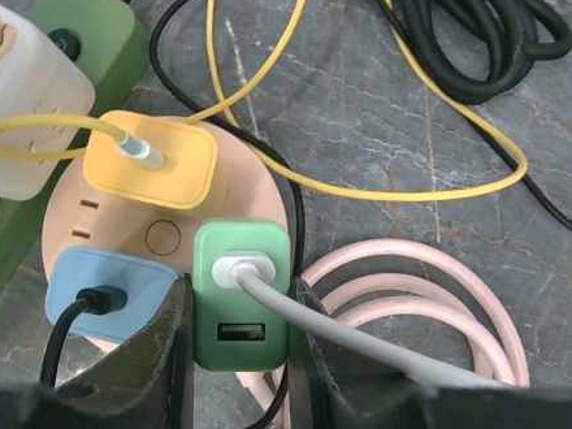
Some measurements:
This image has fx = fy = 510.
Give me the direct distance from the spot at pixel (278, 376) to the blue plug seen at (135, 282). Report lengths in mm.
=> I get 88 mm.
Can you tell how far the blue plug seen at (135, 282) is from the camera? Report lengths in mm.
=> Estimated at 156 mm.
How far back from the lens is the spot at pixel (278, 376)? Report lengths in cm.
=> It's about 21.6 cm away.
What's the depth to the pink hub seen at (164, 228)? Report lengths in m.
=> Its depth is about 0.202 m.
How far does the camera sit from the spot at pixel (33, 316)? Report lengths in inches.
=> 8.9 in, roughly.
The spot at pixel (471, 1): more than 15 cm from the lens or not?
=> yes
